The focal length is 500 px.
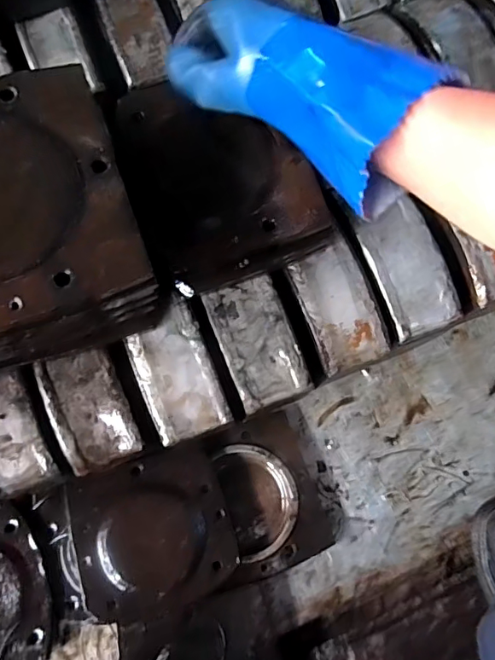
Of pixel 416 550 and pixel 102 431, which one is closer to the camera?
pixel 102 431

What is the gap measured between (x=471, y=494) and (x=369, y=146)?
16.94 inches

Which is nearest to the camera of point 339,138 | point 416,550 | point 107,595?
point 339,138

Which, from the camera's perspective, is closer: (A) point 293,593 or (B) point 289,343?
(B) point 289,343

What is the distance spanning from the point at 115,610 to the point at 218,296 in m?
0.322

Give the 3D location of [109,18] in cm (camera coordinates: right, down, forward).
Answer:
(-13.6, -30.8, 49.5)

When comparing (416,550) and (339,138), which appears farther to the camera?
(416,550)

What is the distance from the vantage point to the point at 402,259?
1.407 feet

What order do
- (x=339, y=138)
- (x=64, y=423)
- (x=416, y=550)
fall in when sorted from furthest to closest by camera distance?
1. (x=416, y=550)
2. (x=64, y=423)
3. (x=339, y=138)

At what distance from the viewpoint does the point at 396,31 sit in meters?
0.493

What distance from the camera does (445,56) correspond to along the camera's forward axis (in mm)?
484

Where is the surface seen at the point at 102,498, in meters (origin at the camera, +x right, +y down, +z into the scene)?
(-0.148, 0.172, 0.512)

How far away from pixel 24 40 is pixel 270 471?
0.498 metres

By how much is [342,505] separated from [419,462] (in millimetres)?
99

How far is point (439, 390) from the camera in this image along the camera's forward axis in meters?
0.582

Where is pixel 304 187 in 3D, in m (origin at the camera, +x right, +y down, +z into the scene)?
(0.044, -0.112, 0.391)

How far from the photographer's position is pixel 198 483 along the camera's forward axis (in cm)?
51.5

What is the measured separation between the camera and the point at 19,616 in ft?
1.633

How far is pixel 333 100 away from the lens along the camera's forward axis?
0.289m

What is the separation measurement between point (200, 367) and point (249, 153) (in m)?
0.176

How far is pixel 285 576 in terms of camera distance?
52.5 cm

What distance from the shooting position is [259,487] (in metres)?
0.542

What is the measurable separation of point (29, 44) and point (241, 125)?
249mm
